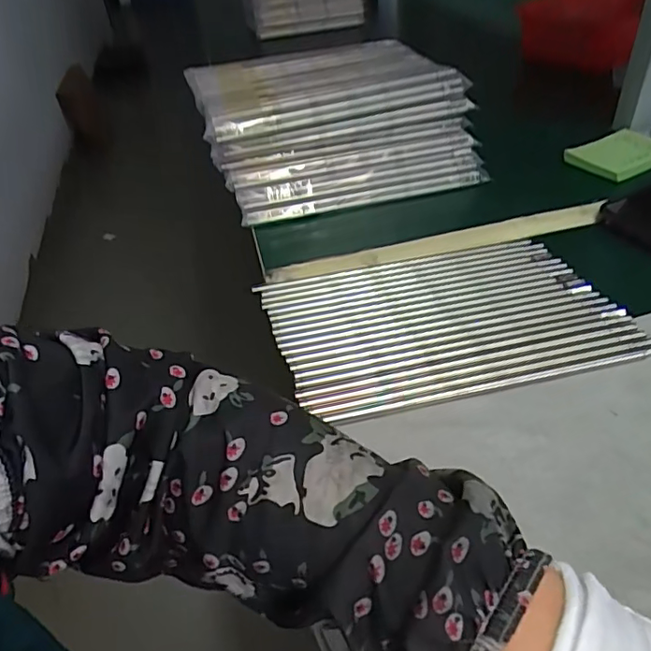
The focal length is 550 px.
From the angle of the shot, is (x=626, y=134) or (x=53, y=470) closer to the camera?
(x=53, y=470)

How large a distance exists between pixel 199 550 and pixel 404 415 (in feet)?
0.542

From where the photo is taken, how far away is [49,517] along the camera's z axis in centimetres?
19.9

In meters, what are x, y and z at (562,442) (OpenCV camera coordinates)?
(0.138, 0.068, 0.322)

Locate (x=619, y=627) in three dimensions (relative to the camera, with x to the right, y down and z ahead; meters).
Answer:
(0.100, 0.103, 0.190)

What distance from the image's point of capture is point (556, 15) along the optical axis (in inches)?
36.47

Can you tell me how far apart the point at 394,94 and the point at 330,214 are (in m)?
0.134

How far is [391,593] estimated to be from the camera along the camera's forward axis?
0.190m

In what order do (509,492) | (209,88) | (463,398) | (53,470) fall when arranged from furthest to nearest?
(209,88)
(463,398)
(509,492)
(53,470)

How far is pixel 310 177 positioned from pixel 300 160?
1.9 cm

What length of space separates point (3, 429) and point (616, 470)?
298 millimetres

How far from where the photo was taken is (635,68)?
2.000ft

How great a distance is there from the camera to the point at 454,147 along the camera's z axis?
0.573 metres

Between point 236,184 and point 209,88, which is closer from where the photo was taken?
point 236,184

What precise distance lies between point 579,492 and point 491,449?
50 millimetres

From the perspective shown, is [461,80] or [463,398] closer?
[463,398]

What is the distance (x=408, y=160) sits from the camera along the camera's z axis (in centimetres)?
56.9

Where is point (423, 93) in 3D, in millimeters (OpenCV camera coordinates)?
(98, -232, 547)

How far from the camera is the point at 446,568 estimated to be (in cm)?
18.5

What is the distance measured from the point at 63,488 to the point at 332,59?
1.974ft

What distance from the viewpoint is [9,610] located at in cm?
18.8

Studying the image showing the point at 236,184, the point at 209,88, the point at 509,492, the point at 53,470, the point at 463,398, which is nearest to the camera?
the point at 53,470

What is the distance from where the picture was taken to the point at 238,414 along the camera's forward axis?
0.223m
